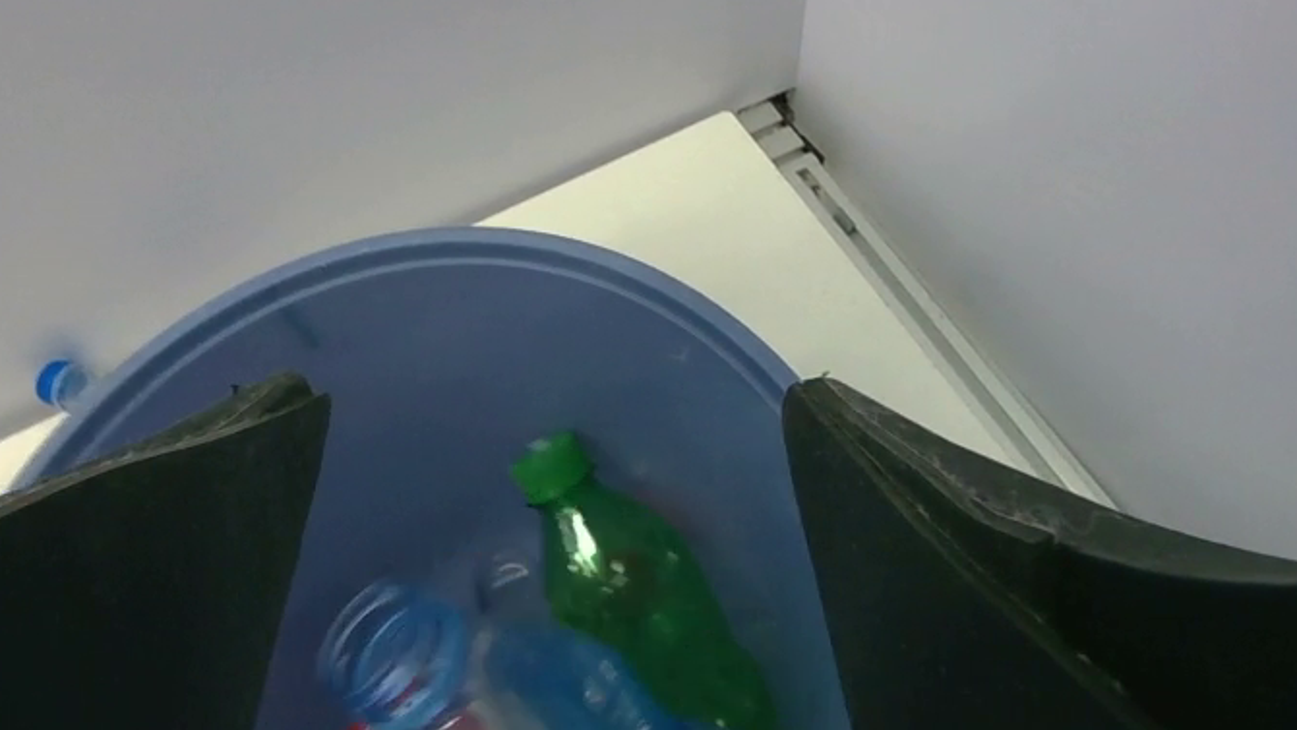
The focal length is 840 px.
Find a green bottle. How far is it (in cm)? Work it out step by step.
Pixel: (635, 599)
Endpoints: (605, 644), (690, 553)
Size in pixels = sqrt((690 - 605)^2 + (644 - 553)^2) = 125 px
Physical size ≈ 4.4 cm
Depth = focal length * physical size / size in pixels = 840 * 4.4 / 125 = 29.6 cm
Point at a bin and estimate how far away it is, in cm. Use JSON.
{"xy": [413, 347], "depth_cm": 28.8}
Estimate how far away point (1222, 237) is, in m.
0.35
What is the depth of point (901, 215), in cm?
57.2
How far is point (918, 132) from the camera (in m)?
0.52
